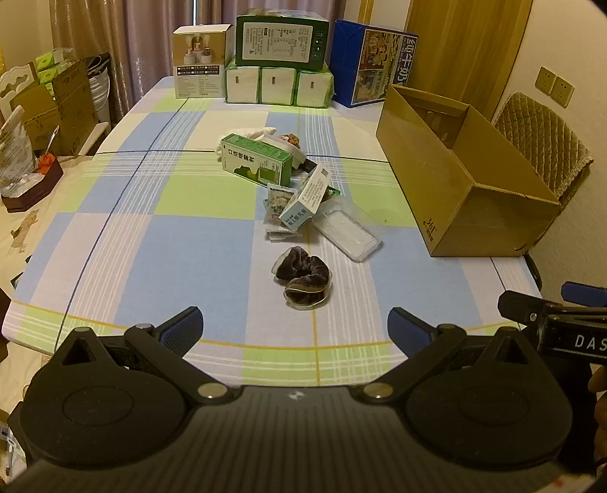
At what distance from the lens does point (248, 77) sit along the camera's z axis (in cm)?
56.8

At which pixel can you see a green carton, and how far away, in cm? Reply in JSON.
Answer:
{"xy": [257, 159], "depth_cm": 39.9}

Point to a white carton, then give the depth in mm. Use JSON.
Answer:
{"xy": [306, 197], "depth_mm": 327}

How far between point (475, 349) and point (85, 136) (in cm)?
155.7

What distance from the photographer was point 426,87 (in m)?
0.801

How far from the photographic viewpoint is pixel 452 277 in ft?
1.127

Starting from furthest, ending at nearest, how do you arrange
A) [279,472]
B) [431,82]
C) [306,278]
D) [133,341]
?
[431,82], [306,278], [133,341], [279,472]

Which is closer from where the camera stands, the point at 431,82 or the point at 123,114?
the point at 431,82

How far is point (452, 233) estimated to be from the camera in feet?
1.078

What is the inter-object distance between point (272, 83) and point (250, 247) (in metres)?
0.441

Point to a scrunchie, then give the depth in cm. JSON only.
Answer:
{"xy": [302, 280], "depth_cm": 28.1}

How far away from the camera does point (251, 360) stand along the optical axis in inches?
10.01

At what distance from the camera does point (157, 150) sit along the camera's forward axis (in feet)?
1.543

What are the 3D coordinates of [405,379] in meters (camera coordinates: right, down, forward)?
(0.028, 0.036, 0.063)

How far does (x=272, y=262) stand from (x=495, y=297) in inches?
12.47

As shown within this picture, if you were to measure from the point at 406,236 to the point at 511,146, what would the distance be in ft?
0.966

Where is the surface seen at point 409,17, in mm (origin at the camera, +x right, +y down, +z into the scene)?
(346, -682, 615)

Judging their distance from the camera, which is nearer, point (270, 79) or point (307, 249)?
point (307, 249)

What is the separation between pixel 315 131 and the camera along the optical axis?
0.560 m

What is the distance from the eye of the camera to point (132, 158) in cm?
44.9

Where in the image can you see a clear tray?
[346, 235]
